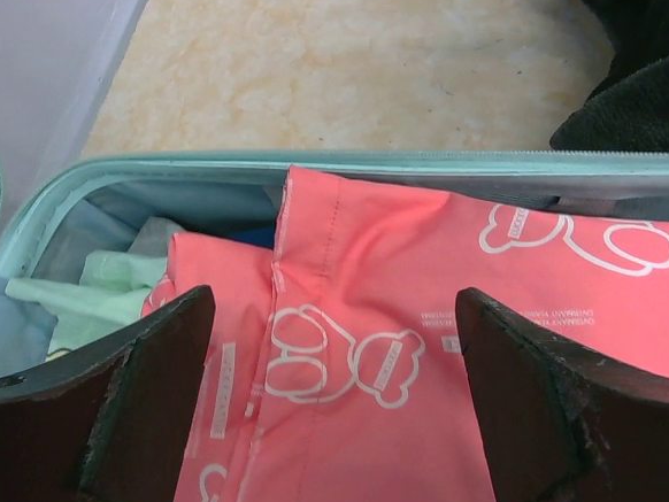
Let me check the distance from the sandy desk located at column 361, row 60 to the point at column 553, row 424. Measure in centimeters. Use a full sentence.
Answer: The sandy desk located at column 361, row 60 and the point at column 553, row 424 are 36.7 cm apart.
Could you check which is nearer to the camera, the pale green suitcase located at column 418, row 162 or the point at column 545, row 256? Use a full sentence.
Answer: In this photo, of the pale green suitcase located at column 418, row 162 and the point at column 545, row 256, the one closer to the camera is the point at column 545, row 256.
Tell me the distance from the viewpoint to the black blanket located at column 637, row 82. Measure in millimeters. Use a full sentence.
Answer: In this image, the depth of the black blanket located at column 637, row 82 is roughly 184 mm.
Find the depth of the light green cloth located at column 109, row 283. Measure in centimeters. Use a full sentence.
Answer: From the lens, the light green cloth located at column 109, row 283 is about 23.2 cm away.
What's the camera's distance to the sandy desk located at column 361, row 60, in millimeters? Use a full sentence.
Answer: Looking through the camera, the sandy desk located at column 361, row 60 is about 391 mm away.
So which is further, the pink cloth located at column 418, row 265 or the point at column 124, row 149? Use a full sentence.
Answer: Of the pink cloth located at column 418, row 265 and the point at column 124, row 149, the more remote from the camera is the point at column 124, row 149.
